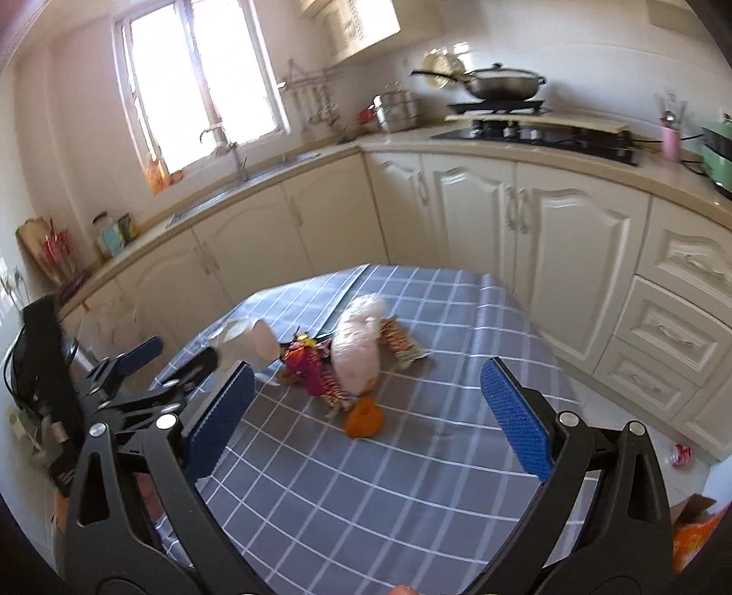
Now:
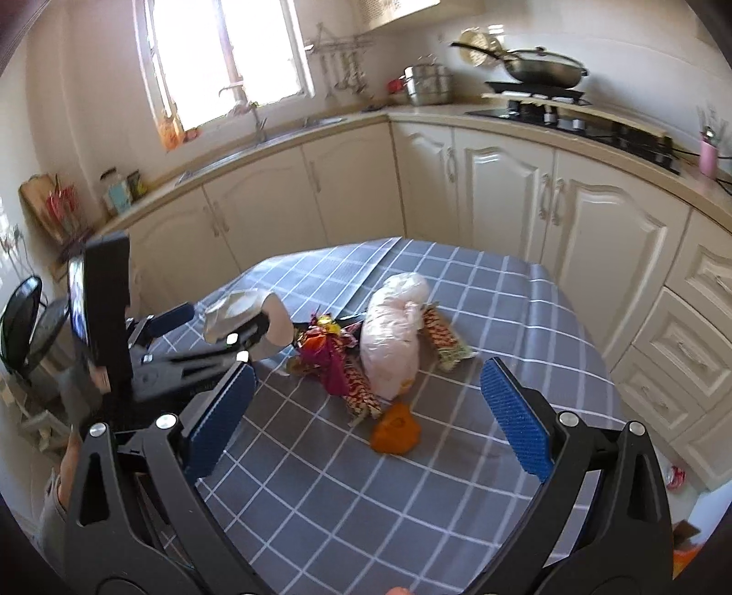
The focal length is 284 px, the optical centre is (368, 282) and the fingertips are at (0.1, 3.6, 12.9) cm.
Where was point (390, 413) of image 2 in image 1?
[358, 406]
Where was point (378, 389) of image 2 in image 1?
[346, 387]
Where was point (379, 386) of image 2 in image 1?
[346, 383]
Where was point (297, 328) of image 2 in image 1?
[283, 347]
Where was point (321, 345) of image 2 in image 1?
[300, 355]
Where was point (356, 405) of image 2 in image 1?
[331, 401]
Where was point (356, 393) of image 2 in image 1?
[331, 392]
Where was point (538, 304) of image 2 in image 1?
[486, 308]
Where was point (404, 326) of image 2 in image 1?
[362, 335]
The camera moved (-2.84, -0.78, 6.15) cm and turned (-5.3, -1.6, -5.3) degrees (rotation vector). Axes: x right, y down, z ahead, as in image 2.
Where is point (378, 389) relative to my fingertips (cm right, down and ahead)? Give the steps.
Same point in image 1: (346, 387)
Lens distortion: small
Without the rotation = (346, 387) rotated by (5.3, 1.6, 5.3) degrees = (346, 356)
Shift in y = 356 - 389 = -33 px
Pixels from centre = 356 - 282 = 74 px
Depth = (focal length × move down - pixels from centre × move ahead) / shift = (284 × (-0.78) - 74 × 6.15) / (-33) = (-221.52 - 455.1) / (-33) = -676.62 / (-33) = 20.5 cm
Right of the camera ≈ 0.8 cm
Down from the camera ≈ 8.2 cm
From the fingertips = (right, down, depth) - fingertips = (0.8, 8.2, 20.5) - (0.1, 3.6, 12.9) = (0.7, 4.6, 7.6) cm
Between the fingers? no
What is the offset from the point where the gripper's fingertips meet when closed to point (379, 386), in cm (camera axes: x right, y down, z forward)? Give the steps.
Same point in image 1: (346, 383)
Lens distortion: small
Without the rotation = (346, 383) rotated by (5.3, 1.6, 5.3) degrees = (347, 352)
Shift in y = 352 - 386 = -34 px
Pixels from centre = 352 - 282 = 70 px
Depth = (focal length × move down - pixels from centre × move ahead) / shift = (284 × (-0.78) - 70 × 6.15) / (-34) = (-221.52 - 430.5) / (-34) = -652.02 / (-34) = 19.2 cm
Right of the camera ≈ 0.8 cm
Down from the camera ≈ 7.3 cm
From the fingertips = (right, down, depth) - fingertips = (0.8, 7.3, 19.2) - (0.1, 3.6, 12.9) = (0.7, 3.7, 6.3) cm
Between the fingers? no
